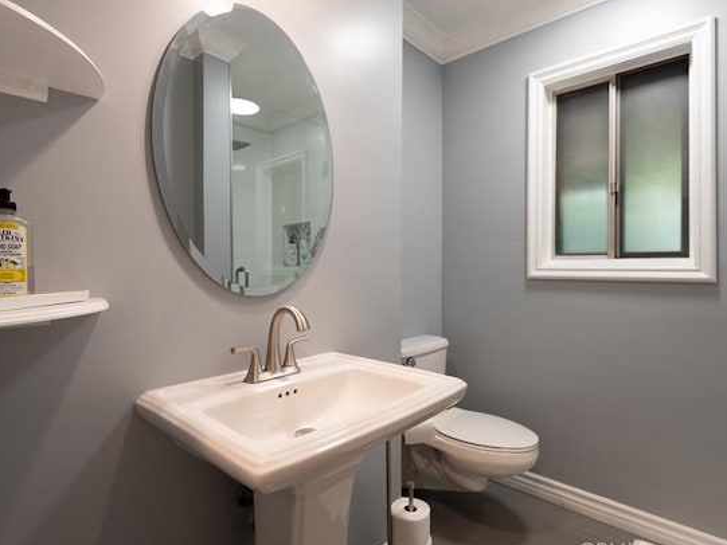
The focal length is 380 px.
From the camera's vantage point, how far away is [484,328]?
2.05 m

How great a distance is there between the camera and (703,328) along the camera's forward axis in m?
1.41

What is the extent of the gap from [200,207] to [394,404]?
663 mm

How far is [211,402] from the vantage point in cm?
83

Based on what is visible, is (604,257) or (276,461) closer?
(276,461)

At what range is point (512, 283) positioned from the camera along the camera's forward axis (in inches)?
76.4

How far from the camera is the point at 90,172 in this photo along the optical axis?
79 cm

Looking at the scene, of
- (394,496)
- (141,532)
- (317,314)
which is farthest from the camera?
(394,496)

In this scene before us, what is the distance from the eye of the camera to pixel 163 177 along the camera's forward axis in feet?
2.90

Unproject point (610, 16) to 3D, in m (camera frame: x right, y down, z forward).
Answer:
(1.10, -1.14, 1.65)

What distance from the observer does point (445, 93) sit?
221cm

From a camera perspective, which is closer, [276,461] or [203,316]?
[276,461]

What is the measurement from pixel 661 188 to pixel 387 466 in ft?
5.41

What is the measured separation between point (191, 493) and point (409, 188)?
5.34 feet

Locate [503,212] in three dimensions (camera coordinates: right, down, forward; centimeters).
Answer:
(74, -32, 198)

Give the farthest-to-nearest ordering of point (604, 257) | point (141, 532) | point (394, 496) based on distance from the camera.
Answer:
point (604, 257) > point (394, 496) > point (141, 532)

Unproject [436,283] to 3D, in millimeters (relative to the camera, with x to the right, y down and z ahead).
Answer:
(431, 68, 2205)

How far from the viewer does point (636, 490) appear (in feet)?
5.13

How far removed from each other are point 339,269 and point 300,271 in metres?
0.16

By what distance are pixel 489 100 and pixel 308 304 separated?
1.58 metres

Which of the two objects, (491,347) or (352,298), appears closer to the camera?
(352,298)

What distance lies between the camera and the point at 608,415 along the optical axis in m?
1.64

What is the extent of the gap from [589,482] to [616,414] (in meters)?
0.35
